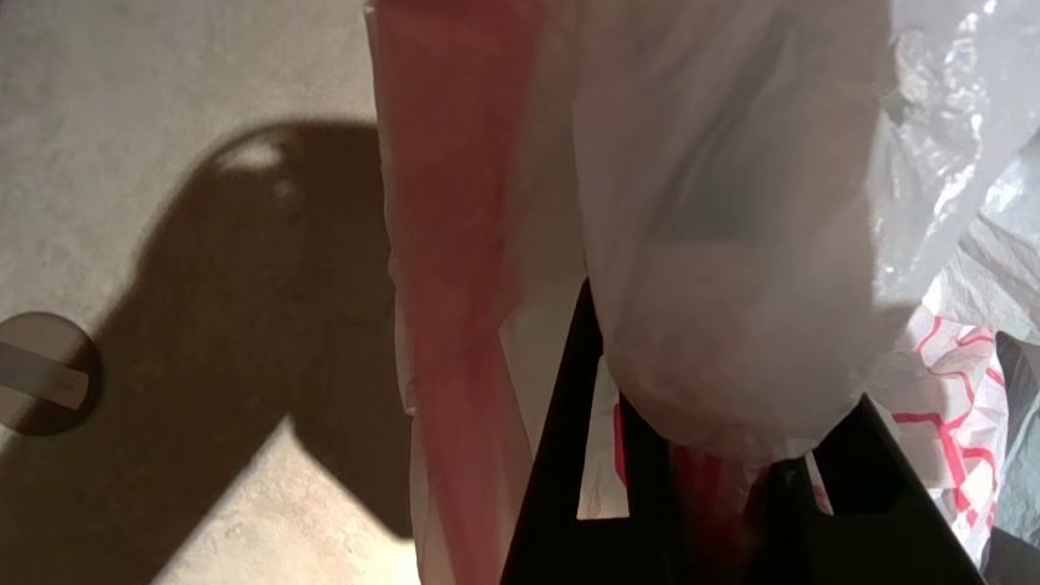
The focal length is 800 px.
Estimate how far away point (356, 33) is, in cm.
37.6
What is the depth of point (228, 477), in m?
0.39
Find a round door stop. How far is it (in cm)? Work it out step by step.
Pixel: (38, 356)
Edges: (38, 313), (38, 435)
Size in the image = 435 - 313 = 122 px
True size ≈ 6.1 cm
Distance = focal length × true size / size in the image = 800 × 6.1 / 122 = 40.0 cm
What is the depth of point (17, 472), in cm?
39.2
